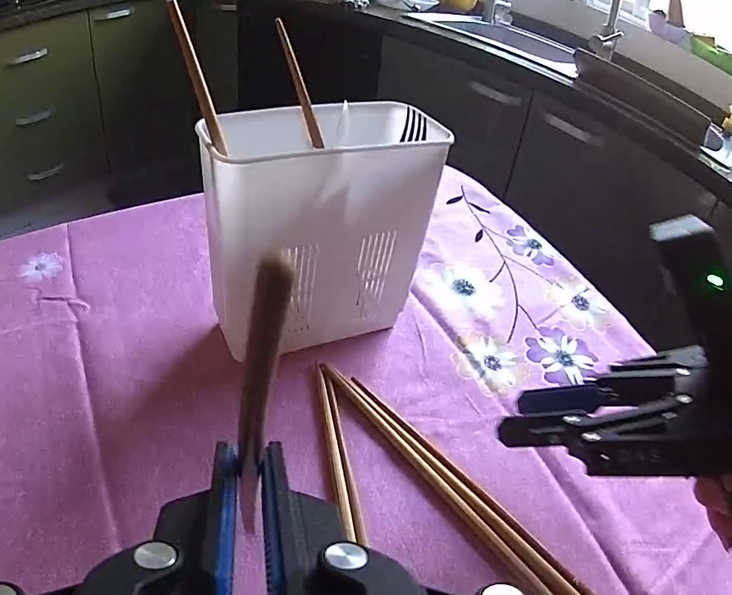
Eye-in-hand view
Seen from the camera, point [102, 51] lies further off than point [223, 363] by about 1055 millimetres.
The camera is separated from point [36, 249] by 396 millimetres.
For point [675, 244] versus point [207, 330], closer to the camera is point [675, 244].
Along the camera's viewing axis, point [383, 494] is 285 millimetres out.
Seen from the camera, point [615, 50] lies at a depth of 1175 millimetres.
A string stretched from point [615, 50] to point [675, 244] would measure 1331 millimetres.
